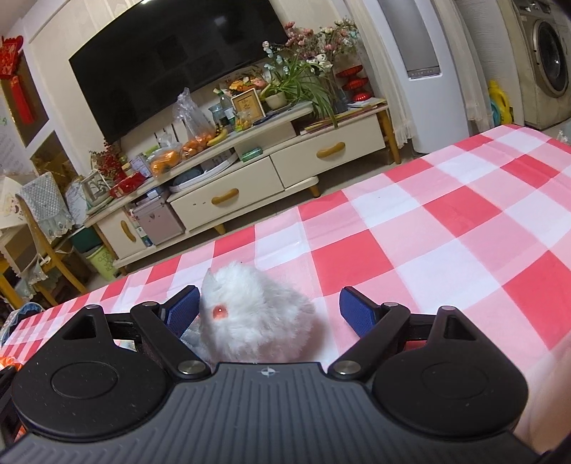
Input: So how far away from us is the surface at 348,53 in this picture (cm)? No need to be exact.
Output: The range from the camera to the surface at 348,53 is 112 cm.
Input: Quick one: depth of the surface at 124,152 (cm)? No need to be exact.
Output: The camera sees the surface at 124,152 at a depth of 137 cm.
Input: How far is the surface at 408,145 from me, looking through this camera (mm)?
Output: Along the camera's viewing axis, the surface at 408,145 is 1197 mm out.
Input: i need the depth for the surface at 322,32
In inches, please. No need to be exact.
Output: The surface at 322,32 is at a depth of 43 in.
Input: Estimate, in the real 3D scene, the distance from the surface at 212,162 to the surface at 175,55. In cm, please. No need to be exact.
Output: As the crow flies, the surface at 212,162 to the surface at 175,55 is 63 cm.
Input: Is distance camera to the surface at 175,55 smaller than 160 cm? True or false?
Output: True
